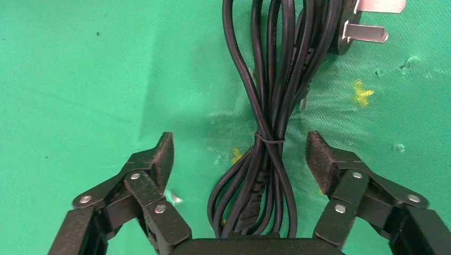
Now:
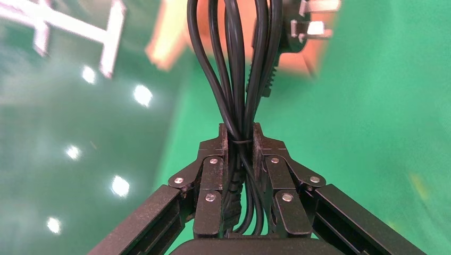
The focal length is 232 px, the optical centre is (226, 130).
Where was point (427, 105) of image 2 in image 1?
out of view
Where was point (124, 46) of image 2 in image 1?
out of view
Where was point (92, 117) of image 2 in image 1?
out of view
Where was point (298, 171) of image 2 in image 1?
on the gripper
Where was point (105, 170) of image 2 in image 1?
out of view
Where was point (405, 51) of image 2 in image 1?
out of view
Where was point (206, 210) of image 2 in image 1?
on the gripper
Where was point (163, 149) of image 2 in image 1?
out of view
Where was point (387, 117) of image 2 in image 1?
out of view
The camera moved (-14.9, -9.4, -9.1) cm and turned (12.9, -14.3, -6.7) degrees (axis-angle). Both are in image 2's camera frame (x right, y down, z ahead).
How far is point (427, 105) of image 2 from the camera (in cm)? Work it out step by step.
Match in image 1: out of view, so can't triangulate
Estimated depth ≈ 24.5 cm
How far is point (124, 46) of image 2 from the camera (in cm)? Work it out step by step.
Match in image 1: out of view, so can't triangulate
Estimated depth ≈ 46.4 cm
